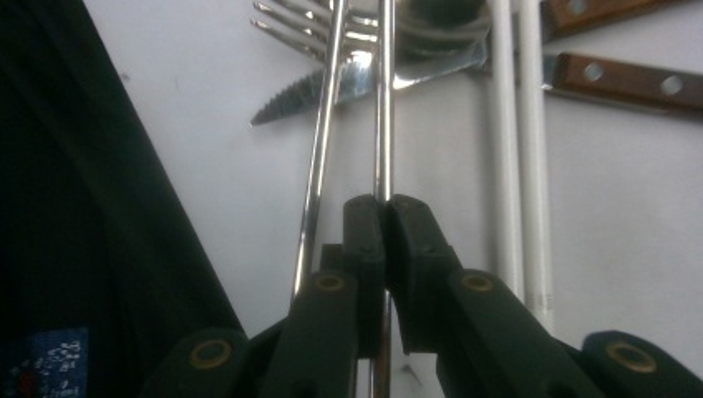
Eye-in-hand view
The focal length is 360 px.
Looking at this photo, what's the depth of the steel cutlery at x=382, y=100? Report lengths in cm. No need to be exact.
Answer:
11 cm
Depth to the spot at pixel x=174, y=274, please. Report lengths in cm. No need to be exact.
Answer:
18 cm
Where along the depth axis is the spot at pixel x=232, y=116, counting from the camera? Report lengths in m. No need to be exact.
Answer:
0.13 m
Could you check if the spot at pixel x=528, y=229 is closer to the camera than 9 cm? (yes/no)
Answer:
no
